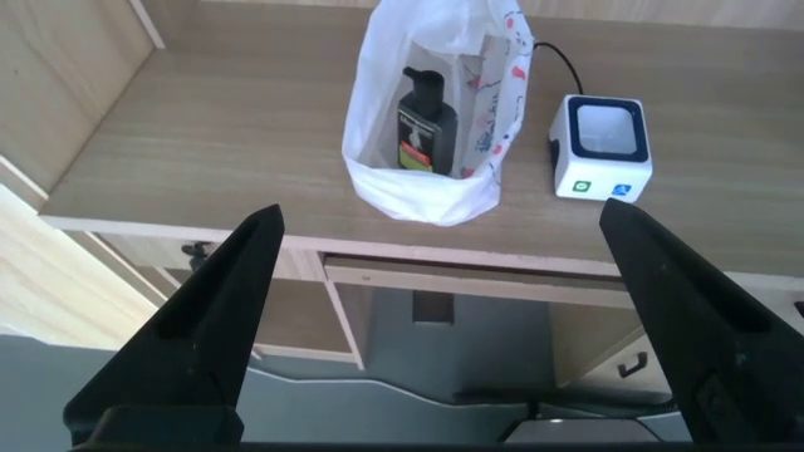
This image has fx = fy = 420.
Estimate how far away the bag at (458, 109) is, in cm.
42.0
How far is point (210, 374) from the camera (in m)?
0.085
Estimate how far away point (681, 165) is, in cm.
50.6
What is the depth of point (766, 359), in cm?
7.4
